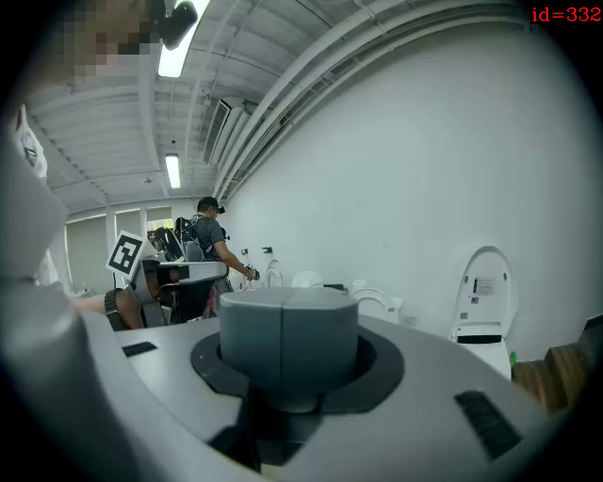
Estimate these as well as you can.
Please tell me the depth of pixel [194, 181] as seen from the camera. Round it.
~9 ft
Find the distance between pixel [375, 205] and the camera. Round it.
~3 ft
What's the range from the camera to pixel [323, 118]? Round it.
~4 ft
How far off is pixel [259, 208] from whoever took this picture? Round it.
~8 ft
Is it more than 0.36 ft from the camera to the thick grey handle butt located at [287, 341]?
no
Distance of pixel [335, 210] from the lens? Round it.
~4 ft
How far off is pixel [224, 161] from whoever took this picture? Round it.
~7 ft
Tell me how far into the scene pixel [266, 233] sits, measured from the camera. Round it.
~7 ft
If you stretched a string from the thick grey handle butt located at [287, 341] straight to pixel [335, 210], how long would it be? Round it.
~4 ft
